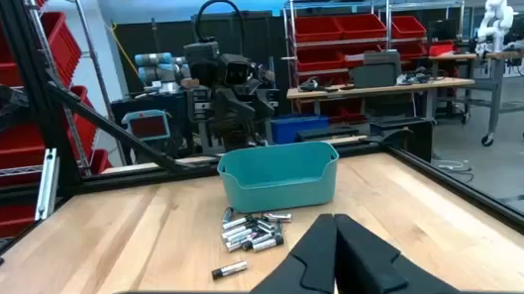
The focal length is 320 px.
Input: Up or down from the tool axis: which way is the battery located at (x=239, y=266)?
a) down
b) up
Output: a
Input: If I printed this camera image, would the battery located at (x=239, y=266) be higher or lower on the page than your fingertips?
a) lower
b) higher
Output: a
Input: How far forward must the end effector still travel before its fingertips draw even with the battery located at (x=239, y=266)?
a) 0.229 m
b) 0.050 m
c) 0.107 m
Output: a
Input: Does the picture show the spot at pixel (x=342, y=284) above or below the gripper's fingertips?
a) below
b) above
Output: a
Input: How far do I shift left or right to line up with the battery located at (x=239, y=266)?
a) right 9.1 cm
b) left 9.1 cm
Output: b
